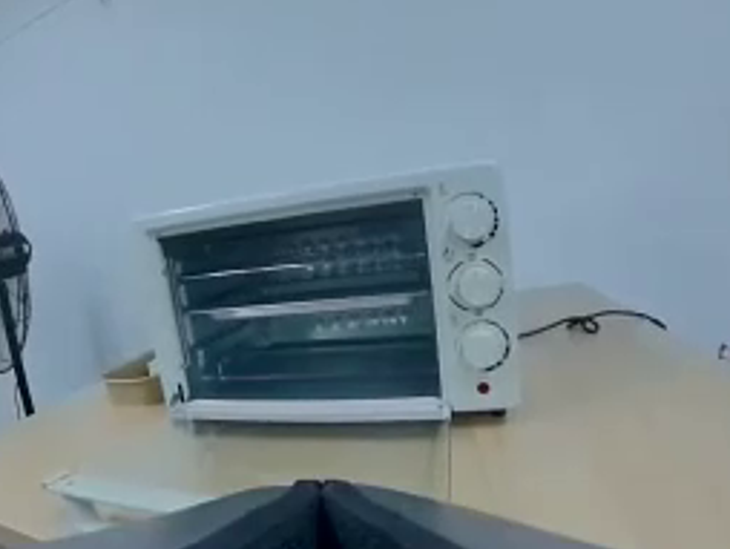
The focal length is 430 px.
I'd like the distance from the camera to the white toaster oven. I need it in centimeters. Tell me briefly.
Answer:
48.7cm.
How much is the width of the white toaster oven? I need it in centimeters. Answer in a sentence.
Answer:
I'd say 24.9cm.
